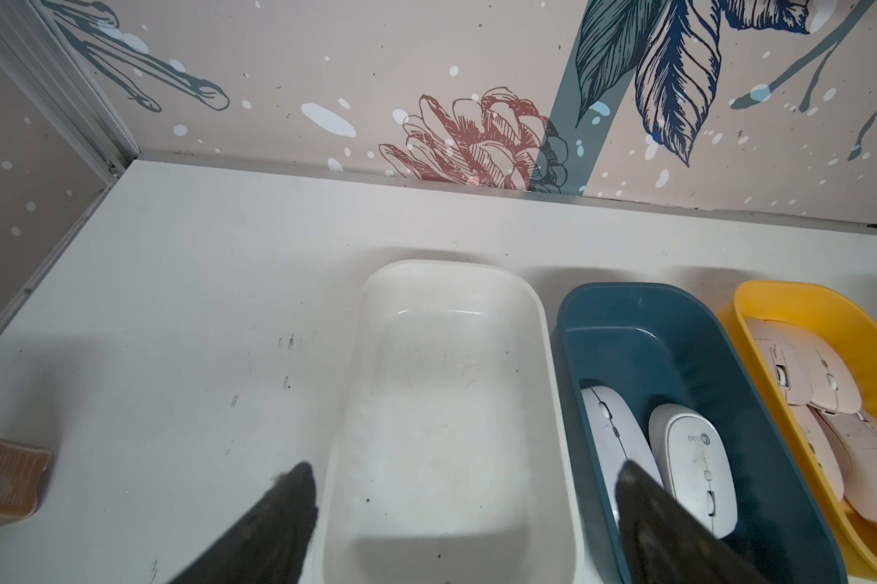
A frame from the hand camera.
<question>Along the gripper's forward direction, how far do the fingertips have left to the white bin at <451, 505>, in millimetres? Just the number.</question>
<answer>99</answer>
